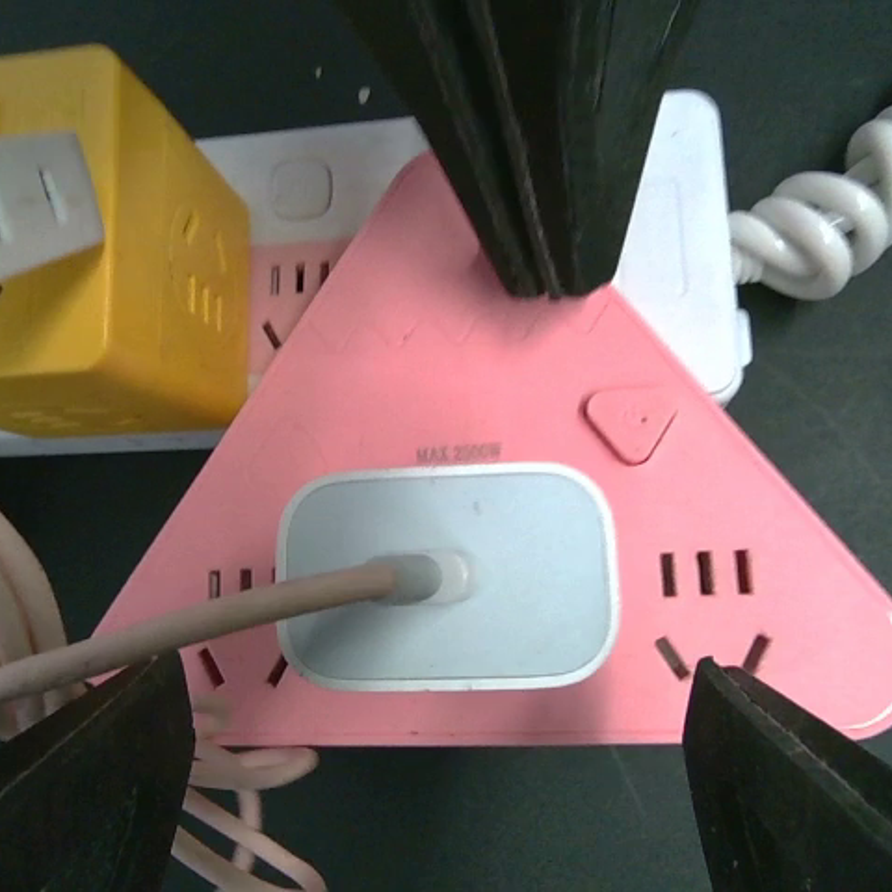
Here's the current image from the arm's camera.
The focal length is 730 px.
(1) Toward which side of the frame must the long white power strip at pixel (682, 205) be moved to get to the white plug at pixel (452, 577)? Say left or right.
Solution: left
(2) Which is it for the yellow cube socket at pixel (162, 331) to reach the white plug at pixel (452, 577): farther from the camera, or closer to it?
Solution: closer
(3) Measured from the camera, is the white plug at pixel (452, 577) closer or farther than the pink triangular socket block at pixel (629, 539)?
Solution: closer
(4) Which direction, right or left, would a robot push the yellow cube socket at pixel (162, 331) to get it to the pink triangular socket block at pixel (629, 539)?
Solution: right
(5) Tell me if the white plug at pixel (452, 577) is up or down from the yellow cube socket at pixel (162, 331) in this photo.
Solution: down
